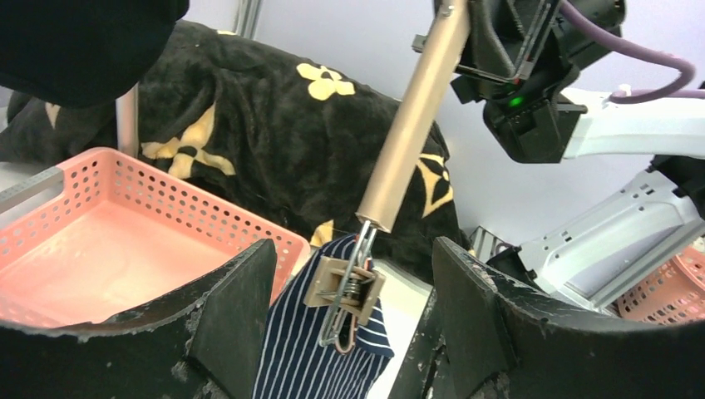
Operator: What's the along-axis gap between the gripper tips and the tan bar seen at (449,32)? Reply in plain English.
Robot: For the fingertips to be even with the tan bar seen at (449,32), the arm must advance 7.6 cm.
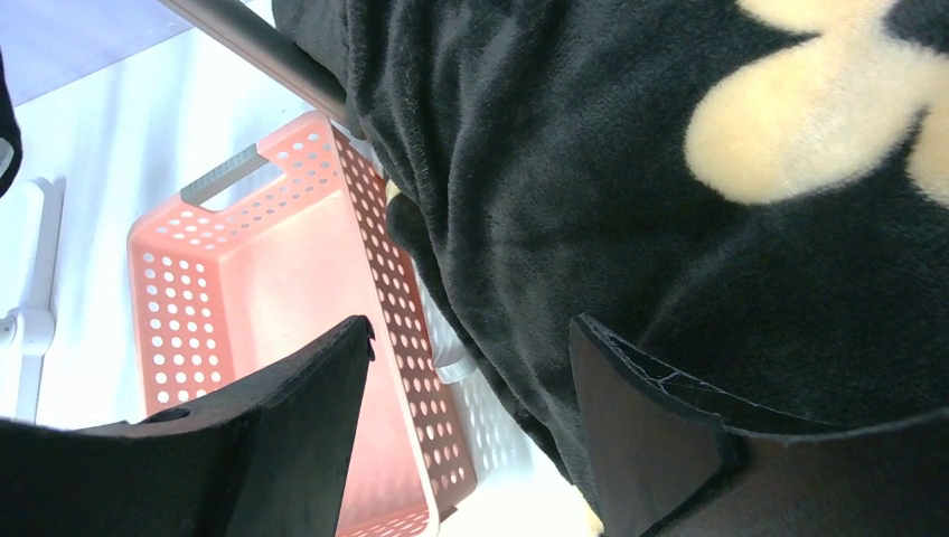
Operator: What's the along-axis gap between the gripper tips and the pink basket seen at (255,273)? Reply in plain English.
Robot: For the fingertips to be even with the pink basket seen at (255,273), the arm must advance 19.5 cm.
